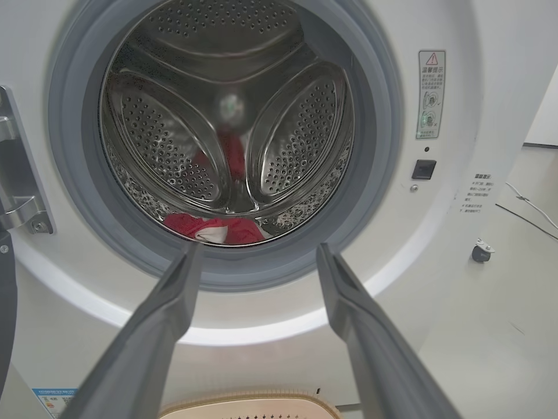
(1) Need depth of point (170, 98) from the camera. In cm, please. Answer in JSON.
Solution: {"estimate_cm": 56.9}
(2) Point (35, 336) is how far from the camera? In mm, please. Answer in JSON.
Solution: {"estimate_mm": 300}
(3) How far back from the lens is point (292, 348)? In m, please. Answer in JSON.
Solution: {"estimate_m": 0.374}
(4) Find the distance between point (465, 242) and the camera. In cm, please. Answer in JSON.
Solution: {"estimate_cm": 33.6}
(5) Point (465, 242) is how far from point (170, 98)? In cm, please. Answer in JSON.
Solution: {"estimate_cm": 56.0}
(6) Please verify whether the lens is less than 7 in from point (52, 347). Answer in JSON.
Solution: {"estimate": false}
